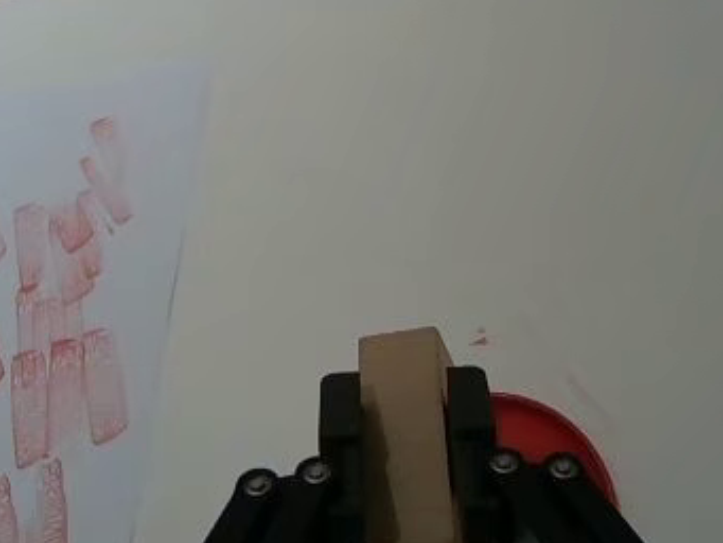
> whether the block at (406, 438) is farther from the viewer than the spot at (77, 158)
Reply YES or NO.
NO
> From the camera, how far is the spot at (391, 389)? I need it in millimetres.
173 millimetres
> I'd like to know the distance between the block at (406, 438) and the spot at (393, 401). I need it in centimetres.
0.8 centimetres
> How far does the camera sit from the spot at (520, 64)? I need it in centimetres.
30.7 centimetres
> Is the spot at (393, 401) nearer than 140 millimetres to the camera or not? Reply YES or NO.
NO
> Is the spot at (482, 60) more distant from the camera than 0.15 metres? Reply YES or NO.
YES
